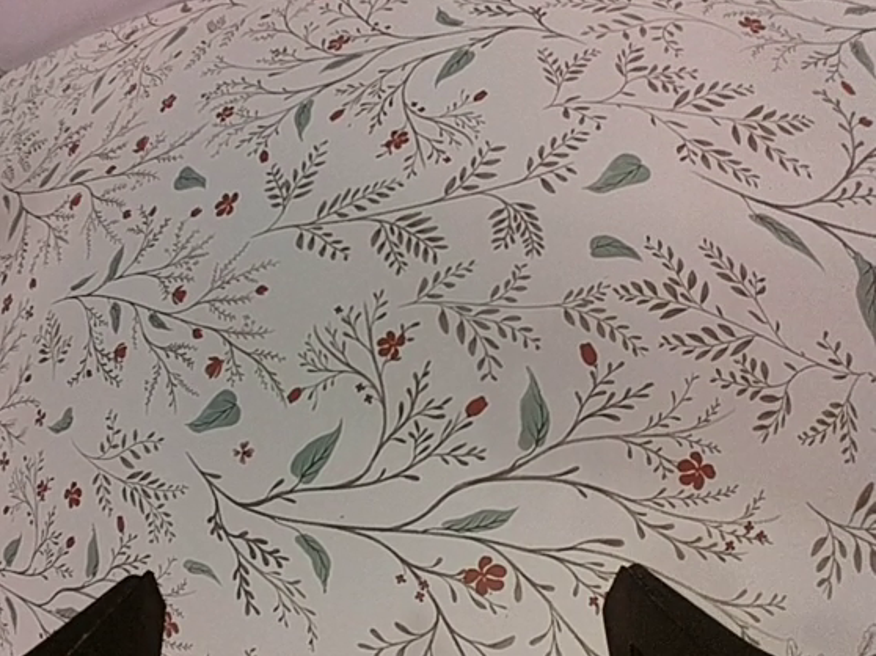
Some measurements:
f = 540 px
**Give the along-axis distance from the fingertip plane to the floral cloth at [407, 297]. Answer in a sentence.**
The axial distance from the jaws to the floral cloth at [407, 297] is 16.4 centimeters.

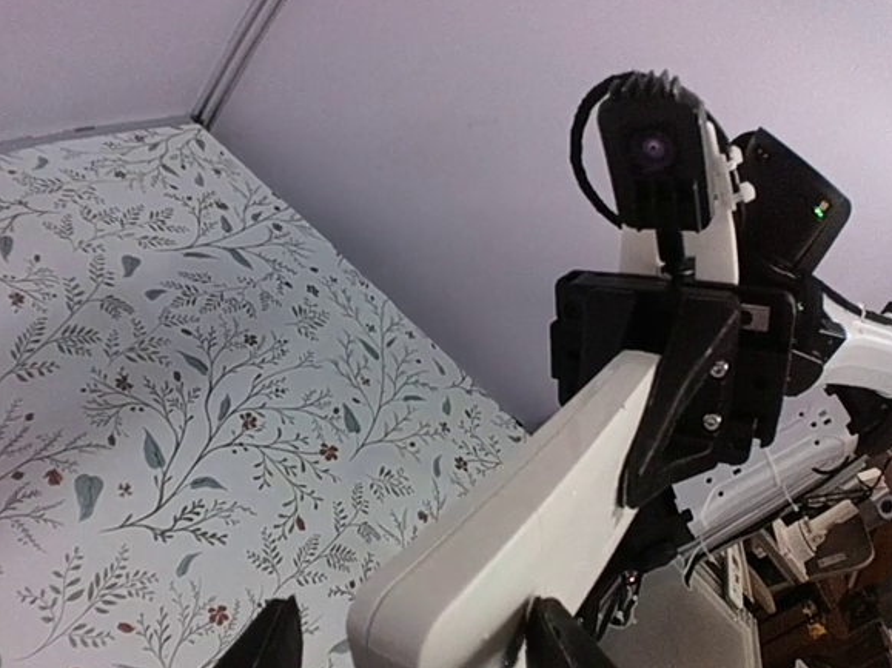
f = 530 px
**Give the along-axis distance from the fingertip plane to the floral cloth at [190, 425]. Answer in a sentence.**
The axial distance from the jaws to the floral cloth at [190, 425] is 25.3 centimeters.

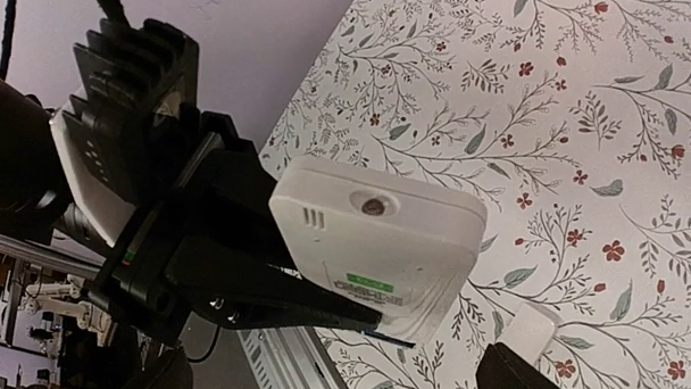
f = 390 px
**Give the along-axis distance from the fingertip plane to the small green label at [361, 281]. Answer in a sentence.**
The axial distance from the jaws to the small green label at [361, 281] is 3.1 centimeters.

